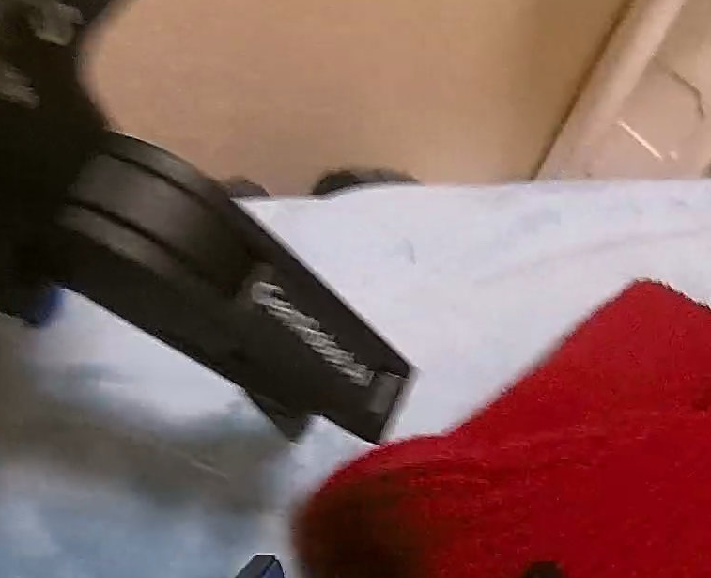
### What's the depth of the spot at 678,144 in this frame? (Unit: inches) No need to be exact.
Estimated at 38 inches.

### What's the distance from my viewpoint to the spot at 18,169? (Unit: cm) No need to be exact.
The spot at 18,169 sits about 11 centimeters away.

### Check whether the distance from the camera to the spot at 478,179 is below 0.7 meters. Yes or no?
no

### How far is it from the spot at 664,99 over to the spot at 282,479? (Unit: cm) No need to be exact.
Roughly 96 centimeters in a straight line.

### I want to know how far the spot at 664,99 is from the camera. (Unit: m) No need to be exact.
Somewhere near 0.97 meters.

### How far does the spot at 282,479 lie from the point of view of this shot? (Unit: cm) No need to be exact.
I'd say 22 centimeters.

